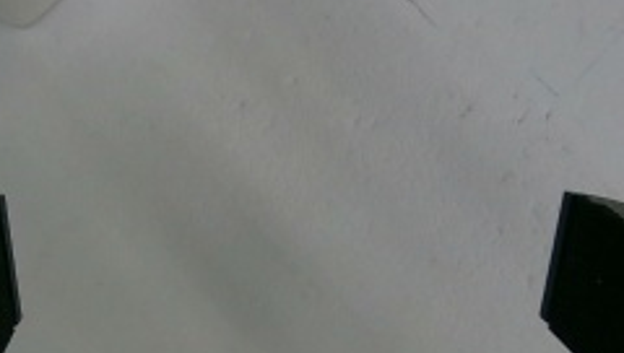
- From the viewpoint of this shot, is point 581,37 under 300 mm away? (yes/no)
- yes
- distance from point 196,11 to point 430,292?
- 127 mm
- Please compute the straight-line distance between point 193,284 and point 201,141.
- 49 mm
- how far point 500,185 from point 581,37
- 61 mm
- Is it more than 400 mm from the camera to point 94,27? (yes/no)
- no
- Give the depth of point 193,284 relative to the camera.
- 189 mm
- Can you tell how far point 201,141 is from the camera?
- 192 mm
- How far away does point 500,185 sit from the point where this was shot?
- 212 mm
